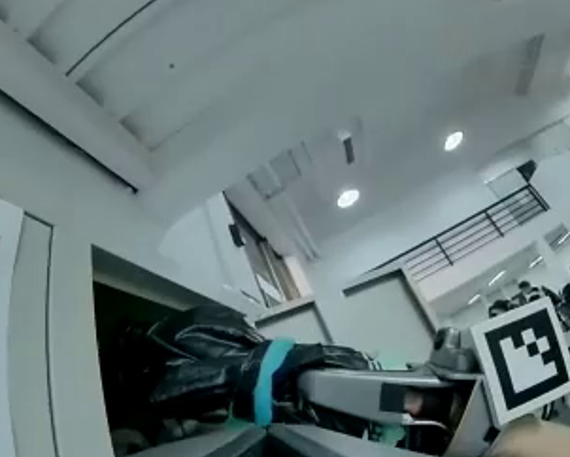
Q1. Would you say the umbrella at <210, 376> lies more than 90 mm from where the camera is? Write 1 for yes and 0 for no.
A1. 1

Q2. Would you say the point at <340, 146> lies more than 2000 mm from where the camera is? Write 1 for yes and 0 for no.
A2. 1

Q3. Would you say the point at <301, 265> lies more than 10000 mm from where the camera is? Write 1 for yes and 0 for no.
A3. 0

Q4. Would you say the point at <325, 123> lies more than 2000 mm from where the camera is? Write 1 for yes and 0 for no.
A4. 0

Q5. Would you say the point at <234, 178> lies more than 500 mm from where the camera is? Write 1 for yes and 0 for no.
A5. 1

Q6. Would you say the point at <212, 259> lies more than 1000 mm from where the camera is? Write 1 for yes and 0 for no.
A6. 1

